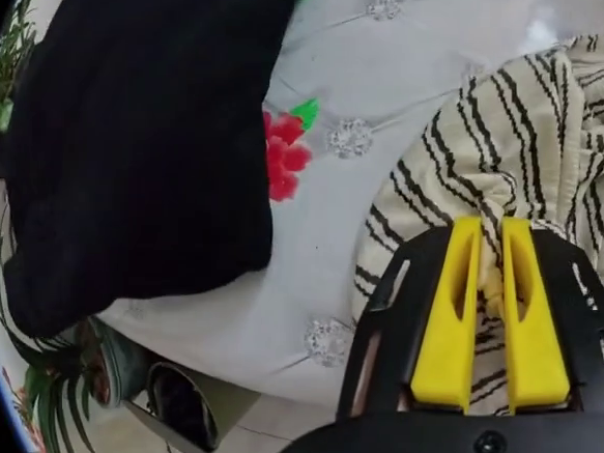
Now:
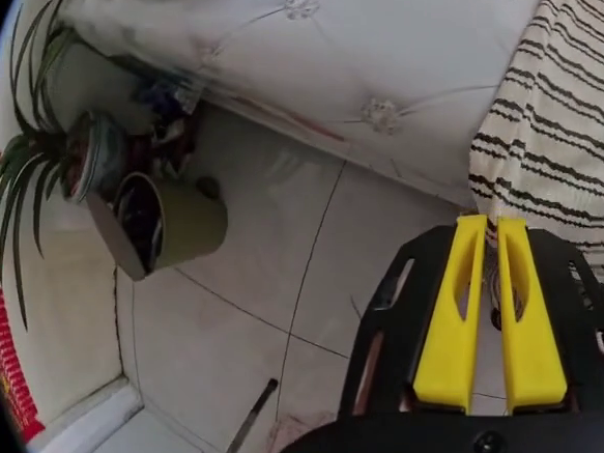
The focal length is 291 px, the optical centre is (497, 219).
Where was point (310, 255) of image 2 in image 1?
hidden
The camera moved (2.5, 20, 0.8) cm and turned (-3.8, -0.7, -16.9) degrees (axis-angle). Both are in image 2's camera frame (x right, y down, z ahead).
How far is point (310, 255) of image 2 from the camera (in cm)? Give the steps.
In image 1: hidden, so can't triangulate
Depth by eye ≈ 79.0 cm
